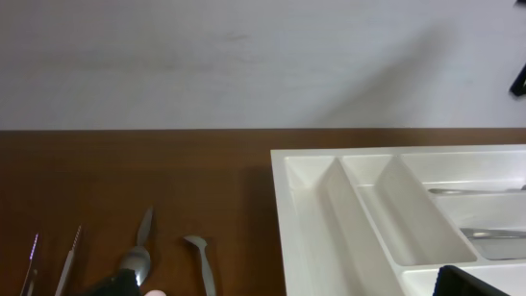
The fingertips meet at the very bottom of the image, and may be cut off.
How much reach is still needed along the approach axis to get level with the spoon seen at (136, 259)?
A: 16.7 centimetres B: 9.1 centimetres C: 2.7 centimetres D: 5.0 centimetres
A
Please say whether the spoon seen at (136, 259) lies to the right of the robot's hand.
A: Yes B: No
B
